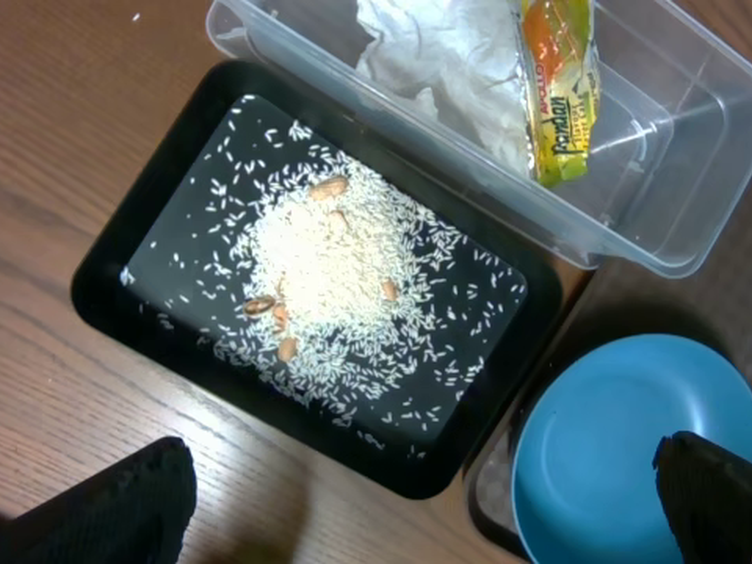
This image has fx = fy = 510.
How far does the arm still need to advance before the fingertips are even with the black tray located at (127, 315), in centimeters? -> 22.3 cm or so.
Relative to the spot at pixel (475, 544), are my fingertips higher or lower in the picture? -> The fingertips are higher in the picture.
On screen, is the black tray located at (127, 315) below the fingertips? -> No.
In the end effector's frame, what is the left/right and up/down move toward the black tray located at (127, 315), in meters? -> It's 0.197 m left and 0.096 m down.
